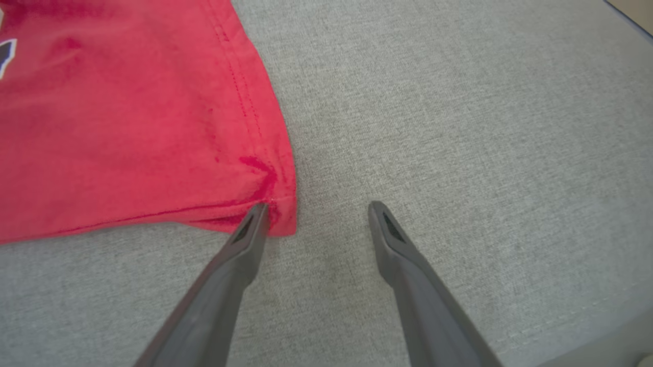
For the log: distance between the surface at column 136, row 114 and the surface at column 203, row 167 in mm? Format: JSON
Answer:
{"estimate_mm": 49}
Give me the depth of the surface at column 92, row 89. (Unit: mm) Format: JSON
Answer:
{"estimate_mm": 129}
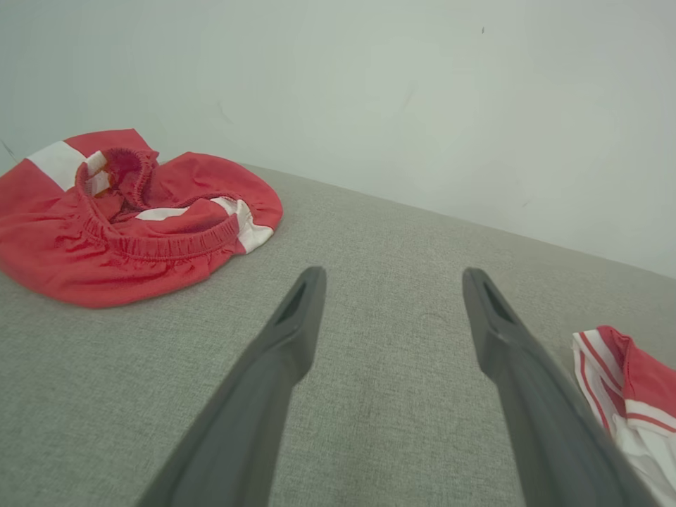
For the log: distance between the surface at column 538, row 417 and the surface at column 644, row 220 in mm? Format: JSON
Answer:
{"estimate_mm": 771}
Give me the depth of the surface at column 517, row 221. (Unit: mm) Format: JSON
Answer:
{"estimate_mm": 629}
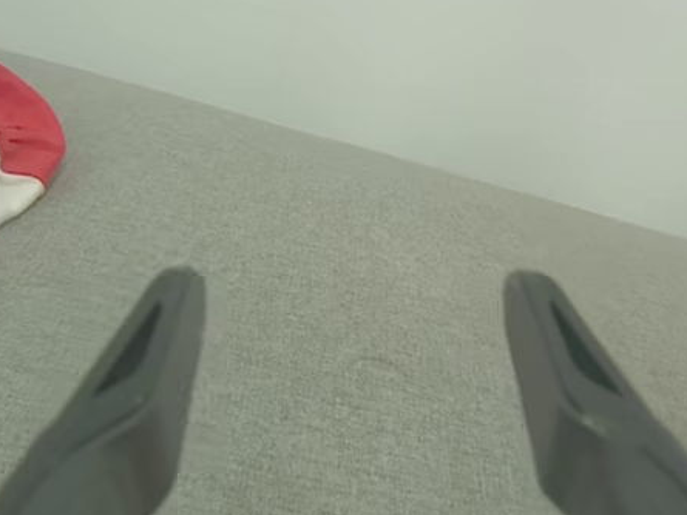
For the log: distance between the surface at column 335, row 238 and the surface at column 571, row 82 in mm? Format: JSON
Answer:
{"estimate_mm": 390}
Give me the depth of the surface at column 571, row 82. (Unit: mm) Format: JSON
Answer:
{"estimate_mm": 660}
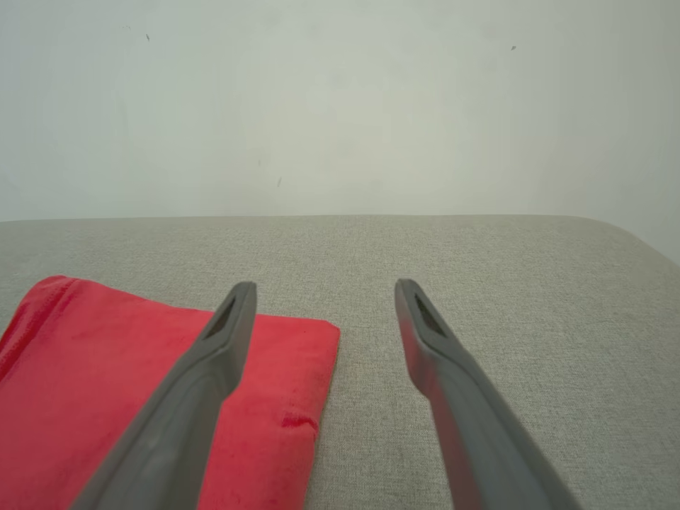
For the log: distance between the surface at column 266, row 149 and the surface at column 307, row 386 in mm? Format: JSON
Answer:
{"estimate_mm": 517}
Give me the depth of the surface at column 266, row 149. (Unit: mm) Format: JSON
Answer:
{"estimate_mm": 637}
